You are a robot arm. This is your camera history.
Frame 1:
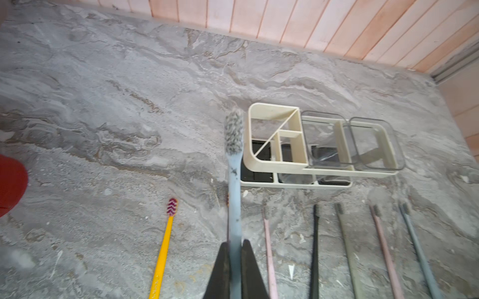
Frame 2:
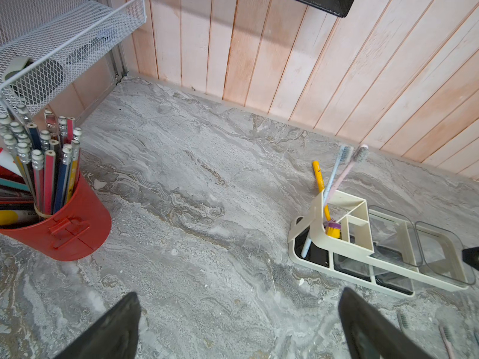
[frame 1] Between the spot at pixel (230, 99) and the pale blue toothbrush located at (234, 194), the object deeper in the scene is the spot at pixel (230, 99).
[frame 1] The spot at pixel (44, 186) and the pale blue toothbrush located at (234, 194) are 31.3 centimeters apart.
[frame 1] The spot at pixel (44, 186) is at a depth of 24.1 centimeters.
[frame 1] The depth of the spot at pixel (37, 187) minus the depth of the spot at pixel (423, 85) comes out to -25.3 centimeters.
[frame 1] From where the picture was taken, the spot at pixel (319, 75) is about 42.8 centimeters away.
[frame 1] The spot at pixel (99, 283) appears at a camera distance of 21.5 centimeters.
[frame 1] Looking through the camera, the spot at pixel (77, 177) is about 25.3 centimeters away.
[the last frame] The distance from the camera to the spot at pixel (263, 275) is 32.8 centimeters.
